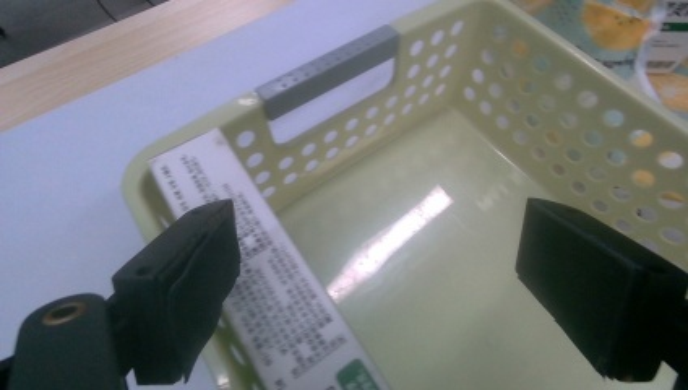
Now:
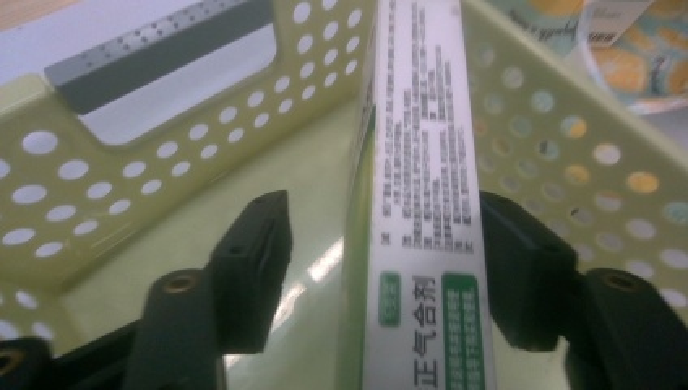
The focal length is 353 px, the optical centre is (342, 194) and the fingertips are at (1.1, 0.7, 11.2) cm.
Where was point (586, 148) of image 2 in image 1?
[649, 154]
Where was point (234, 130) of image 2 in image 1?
[352, 137]
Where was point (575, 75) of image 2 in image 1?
[632, 91]
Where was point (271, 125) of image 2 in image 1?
[376, 134]
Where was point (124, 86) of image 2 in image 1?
[297, 102]
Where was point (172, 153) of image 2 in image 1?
[311, 152]
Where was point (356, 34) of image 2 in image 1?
[448, 63]
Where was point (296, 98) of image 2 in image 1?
[397, 113]
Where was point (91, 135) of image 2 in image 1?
[271, 136]
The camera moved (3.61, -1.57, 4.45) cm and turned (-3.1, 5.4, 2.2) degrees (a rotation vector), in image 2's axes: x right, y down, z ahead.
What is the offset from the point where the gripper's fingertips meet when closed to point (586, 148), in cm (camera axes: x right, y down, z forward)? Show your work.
Match in image 1: (649, 154)
Lens distortion: small
Corrected for the turn = (649, 154) rotated by (3.1, -5.4, -2.2) degrees = (595, 128)
Shift in y = 128 - 148 = -20 px
Pixels from centre = 128 - 194 = -66 px
Depth = (focal length * move down - pixels from centre * move ahead) / shift = (353 * (-1.57) - (-66) * 4.45) / (-20) = (-554.21 - (-293.7)) / (-20) = -260.51 / (-20) = 13.0 cm
Right of the camera = (x - centre x) * depth / focal length = (586 - 342) * 13.0 / 353 = 9.0 cm
Down from the camera = (y - centre y) * depth / focal length = (148 - 194) * 13.0 / 353 = -1.7 cm
From the fingertips = (right, down, depth) - fingertips = (9.0, -1.7, 13.0) - (1.1, 0.7, 11.2) = (7.9, -2.4, 1.8) cm
Would closing now pinch that exact spot? no
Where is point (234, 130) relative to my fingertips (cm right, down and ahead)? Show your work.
Match in image 1: (352, 137)
Lens distortion: small
Corrected for the turn = (352, 137) rotated by (3.1, -5.4, -2.2) degrees = (316, 117)
Shift in x = 316 - 234 = 82 px
Pixels from centre = 316 - 342 = -26 px
Depth = (focal length * move right - pixels from centre * move ahead) / shift = (353 * 3.61 - (-26) * 4.45) / 82 = (1274.33 - (-115.7)) / 82 = 1390.03 / 82 = 17.0 cm
Right of the camera = (x - centre x) * depth / focal length = (234 - 342) * 17.0 / 353 = -5.2 cm
Down from the camera = (y - centre y) * depth / focal length = (130 - 194) * 17.0 / 353 = -3.1 cm
From the fingertips = (right, down, depth) - fingertips = (-5.2, -3.1, 17.0) - (1.1, 0.7, 11.2) = (-6.3, -3.8, 5.8) cm
Would closing now pinch that exact spot? no
